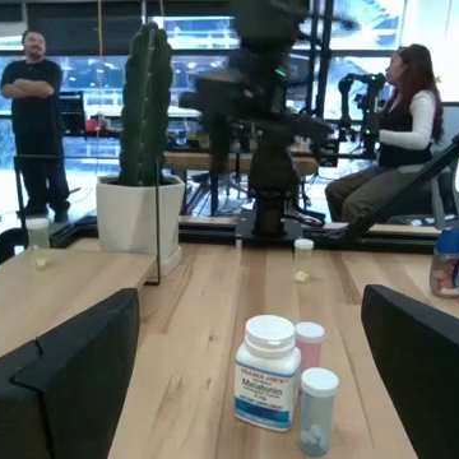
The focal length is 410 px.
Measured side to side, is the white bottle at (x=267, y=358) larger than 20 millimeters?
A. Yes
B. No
A

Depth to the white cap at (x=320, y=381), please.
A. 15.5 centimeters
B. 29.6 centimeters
B

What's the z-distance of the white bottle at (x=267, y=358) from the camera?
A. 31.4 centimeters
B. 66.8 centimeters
A

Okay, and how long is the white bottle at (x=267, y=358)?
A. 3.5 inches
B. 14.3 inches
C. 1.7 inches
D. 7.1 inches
A

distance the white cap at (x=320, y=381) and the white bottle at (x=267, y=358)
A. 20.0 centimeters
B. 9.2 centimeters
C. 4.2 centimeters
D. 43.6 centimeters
C

